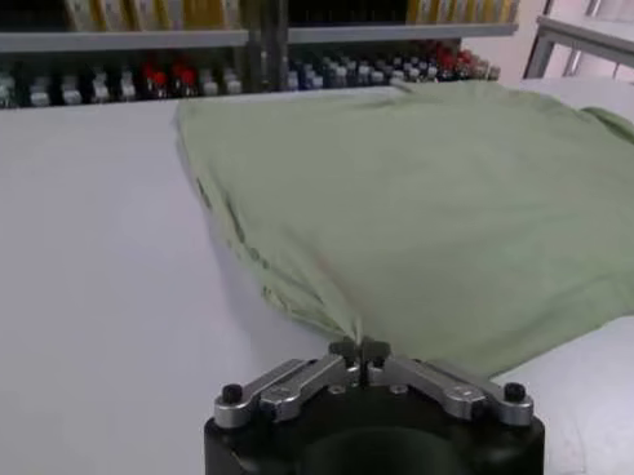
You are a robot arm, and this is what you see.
From the viewpoint of this photo, point (355, 155) is 47.2 centimeters away.
Between point (579, 74) and point (278, 187), the distance is 286.3 centimeters.
The camera is separated from point (393, 174) by 44.2 centimeters.
As for point (278, 187) and point (579, 74), the farther away is point (579, 74).
In camera coordinates, point (486, 445) has a depth of 14.6 centimeters.
As the crow flies, point (393, 174) to point (355, 155) is 5.4 centimeters.
